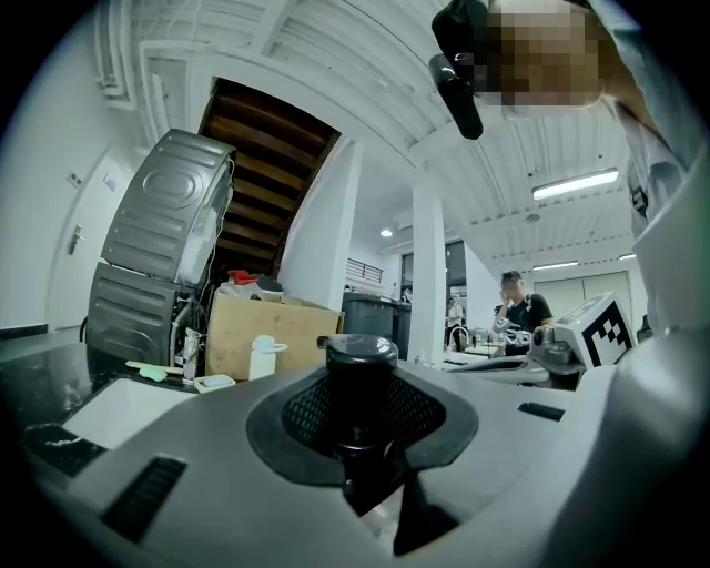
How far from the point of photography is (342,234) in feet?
3.623

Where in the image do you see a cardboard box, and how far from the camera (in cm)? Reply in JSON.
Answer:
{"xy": [273, 332], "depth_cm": 58.6}

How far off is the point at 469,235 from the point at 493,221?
49.3cm

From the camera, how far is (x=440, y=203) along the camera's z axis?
1.706 meters

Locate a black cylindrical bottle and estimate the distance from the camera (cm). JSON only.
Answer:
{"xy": [358, 358], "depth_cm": 7.9}

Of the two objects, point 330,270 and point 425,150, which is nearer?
point 330,270

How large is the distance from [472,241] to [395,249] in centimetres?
309.1

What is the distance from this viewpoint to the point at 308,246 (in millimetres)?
1548

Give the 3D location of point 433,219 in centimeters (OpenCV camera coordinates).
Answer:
(76.5, -61.6, 152.6)

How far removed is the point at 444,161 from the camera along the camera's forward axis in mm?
1600

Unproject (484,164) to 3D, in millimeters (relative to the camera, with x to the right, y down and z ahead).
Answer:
(1523, -1386, 1460)

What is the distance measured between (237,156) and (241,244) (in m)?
1.171

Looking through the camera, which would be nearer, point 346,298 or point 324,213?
point 346,298

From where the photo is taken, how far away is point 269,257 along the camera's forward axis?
2.276 meters

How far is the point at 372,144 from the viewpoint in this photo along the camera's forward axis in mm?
1307

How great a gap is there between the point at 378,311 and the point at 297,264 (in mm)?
988

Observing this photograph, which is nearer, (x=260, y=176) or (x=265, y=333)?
(x=265, y=333)

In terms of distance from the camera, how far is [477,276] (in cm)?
501.5

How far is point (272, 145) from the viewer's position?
125.9cm
